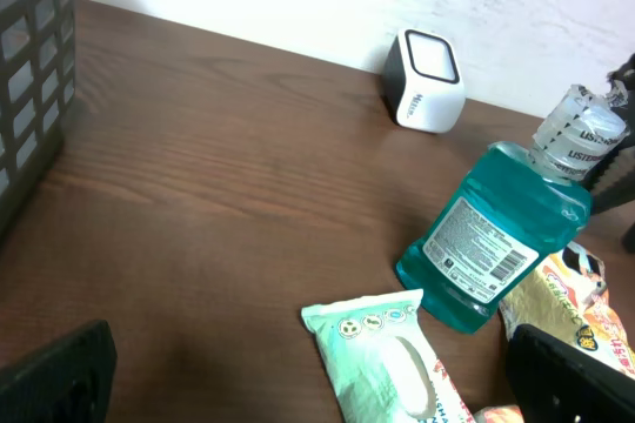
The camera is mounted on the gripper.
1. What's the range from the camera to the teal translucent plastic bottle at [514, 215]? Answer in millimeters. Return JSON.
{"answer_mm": 221}
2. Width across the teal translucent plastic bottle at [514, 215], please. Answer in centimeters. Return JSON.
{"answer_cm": 6.4}
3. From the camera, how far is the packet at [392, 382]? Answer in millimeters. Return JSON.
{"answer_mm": 206}
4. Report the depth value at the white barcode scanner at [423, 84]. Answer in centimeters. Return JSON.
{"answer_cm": 45.7}
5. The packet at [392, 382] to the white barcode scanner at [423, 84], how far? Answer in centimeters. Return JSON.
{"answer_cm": 36.2}
